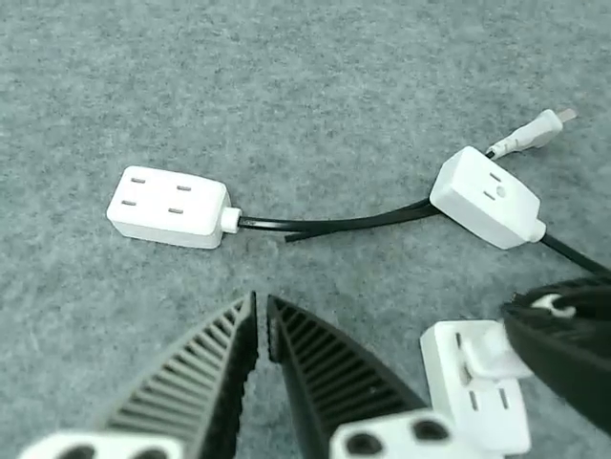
Query: How far does the two-outlet socket block at (170, 207) lie from the point of view of this shot?
Result: approx. 191 millimetres
Query: the depth at pixel (590, 82)?
Result: approx. 292 millimetres
Query: Between pixel (429, 269) and pixel (65, 341), which is nearer the lens?
Result: pixel (65, 341)
Query: How far is pixel (585, 368) from me, looking through this camera?
Result: approx. 97 millimetres
